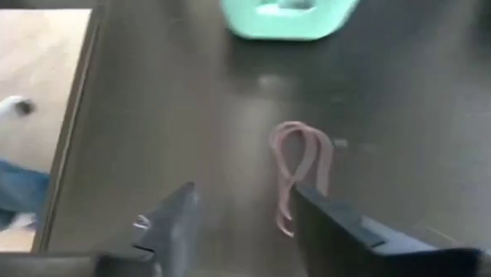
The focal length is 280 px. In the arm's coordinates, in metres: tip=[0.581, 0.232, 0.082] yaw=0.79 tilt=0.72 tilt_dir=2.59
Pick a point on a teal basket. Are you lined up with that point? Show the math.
Teal basket: pixel (269, 19)
Where the gripper would land if lowered vertically: (262, 215)
Offset right in the picture ~ 0.013 m
Offset up in the picture ~ 0.119 m
Picture right, in the arm's axes = (cos(yaw), sin(yaw)) = (cos(0.79), sin(0.79)) = (0.704, 0.710)
Picture up, in the arm's axes = (-sin(yaw), cos(yaw)) = (-0.710, 0.704)
Move = offset right * picture right + offset up * picture up = 0.013 * (0.704, 0.710) + 0.119 * (-0.710, 0.704) = (-0.075, 0.093) m
Goal = tip + move = (0.581, 0.232) + (-0.075, 0.093) = (0.506, 0.325) m
Length of the move = sqrt((-0.075)**2 + 0.093**2) = 0.119 m
Lined up (within 0.02 m)? 0.119 >= 0.02, so no
